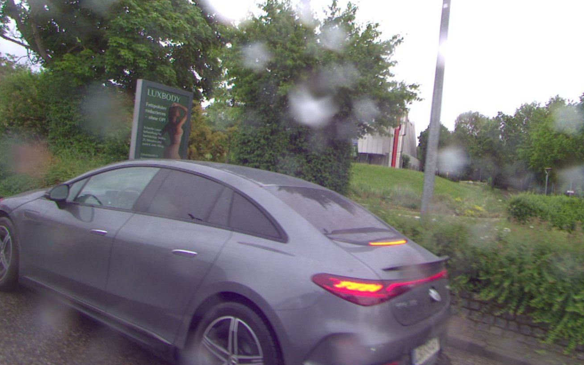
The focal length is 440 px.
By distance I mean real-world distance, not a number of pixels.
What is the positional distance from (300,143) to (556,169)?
132 ft

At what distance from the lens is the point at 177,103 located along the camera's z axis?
1062 centimetres

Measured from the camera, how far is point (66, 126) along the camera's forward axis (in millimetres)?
12843

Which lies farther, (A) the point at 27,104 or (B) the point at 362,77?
(A) the point at 27,104

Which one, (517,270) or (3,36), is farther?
(3,36)

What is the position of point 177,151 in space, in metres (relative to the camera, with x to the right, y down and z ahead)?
(-2.69, -0.71, 10.72)

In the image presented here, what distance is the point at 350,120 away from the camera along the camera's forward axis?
8.68 metres

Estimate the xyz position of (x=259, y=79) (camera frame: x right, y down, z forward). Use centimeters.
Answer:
(-64, -203, 910)

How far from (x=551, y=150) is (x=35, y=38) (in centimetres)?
4050

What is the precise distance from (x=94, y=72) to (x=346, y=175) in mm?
7893

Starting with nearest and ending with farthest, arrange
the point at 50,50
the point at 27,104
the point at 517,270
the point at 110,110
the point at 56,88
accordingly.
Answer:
the point at 517,270 → the point at 110,110 → the point at 56,88 → the point at 27,104 → the point at 50,50

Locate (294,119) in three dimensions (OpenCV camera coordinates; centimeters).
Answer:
(6, -129, 932)

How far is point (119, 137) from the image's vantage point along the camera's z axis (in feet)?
37.4

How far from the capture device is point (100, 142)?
12.8 metres

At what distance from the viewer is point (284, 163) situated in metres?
8.57

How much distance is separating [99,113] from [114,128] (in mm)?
1369

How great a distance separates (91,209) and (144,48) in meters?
9.03

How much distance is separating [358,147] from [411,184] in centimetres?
3688

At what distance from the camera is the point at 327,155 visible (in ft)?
29.4

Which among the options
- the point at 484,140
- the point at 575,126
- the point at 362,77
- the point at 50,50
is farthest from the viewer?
the point at 484,140

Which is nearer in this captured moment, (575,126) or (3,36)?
(3,36)

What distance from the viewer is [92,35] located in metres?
13.7

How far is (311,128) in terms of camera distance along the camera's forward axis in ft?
29.7
